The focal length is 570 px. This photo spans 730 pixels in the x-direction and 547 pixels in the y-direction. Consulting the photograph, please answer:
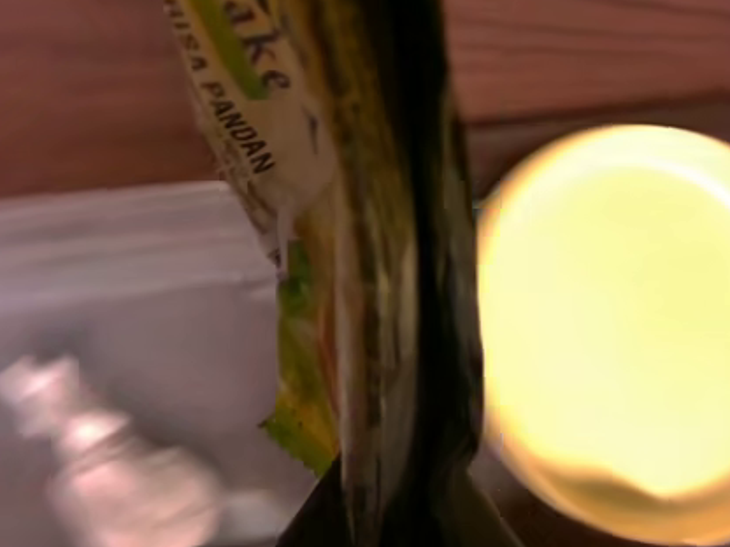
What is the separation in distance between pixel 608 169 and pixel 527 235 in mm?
52

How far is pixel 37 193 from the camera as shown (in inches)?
10.20

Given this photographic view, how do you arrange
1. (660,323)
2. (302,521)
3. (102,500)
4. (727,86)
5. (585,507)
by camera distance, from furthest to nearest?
(727,86)
(660,323)
(585,507)
(102,500)
(302,521)

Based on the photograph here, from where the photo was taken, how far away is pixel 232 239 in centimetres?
26.0

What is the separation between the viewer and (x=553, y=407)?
255mm

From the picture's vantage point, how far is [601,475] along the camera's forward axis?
252mm

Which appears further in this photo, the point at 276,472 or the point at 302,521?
the point at 276,472

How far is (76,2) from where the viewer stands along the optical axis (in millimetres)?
276

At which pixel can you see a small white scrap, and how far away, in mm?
(107,465), 226 mm

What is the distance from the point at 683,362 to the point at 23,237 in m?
0.307

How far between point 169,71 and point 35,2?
0.071m

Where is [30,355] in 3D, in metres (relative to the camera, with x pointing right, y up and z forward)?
(-0.140, -0.034, 0.244)

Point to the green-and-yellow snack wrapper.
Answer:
(336,220)

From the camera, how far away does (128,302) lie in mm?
252

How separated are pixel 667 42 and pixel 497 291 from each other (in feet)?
0.576

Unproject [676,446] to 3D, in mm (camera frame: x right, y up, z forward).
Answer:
(145, -81, 257)

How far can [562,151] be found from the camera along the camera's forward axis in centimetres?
25.8

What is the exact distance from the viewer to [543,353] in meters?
0.260

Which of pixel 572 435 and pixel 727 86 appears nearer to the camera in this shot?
pixel 572 435
